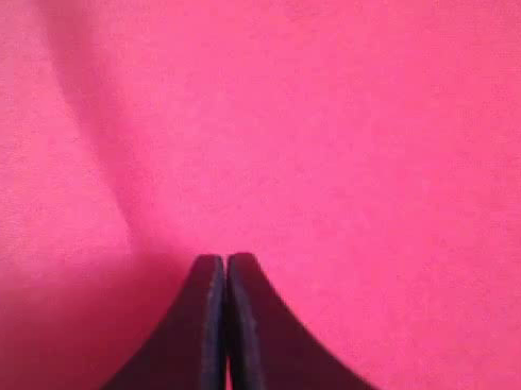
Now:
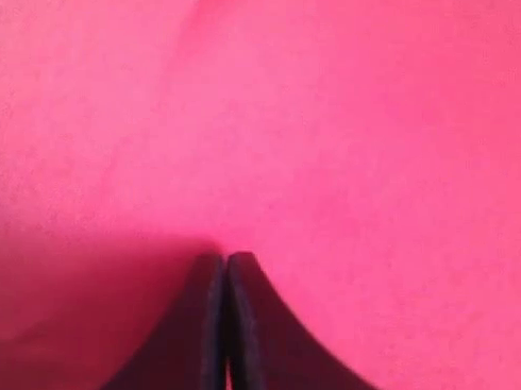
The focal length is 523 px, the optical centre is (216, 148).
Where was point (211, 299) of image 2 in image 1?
on the gripper
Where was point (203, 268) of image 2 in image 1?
on the gripper
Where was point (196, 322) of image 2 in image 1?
on the gripper
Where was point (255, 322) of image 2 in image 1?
on the gripper
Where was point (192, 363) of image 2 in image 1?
on the gripper
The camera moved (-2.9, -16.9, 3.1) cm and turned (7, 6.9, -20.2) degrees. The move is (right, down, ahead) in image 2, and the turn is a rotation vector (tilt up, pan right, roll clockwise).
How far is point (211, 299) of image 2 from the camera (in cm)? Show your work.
In image 1: it moves with the camera, so can't triangulate
Depth ≈ 9.4 cm
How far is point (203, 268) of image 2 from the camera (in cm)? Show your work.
In image 1: it moves with the camera, so can't triangulate
Depth ≈ 10.6 cm
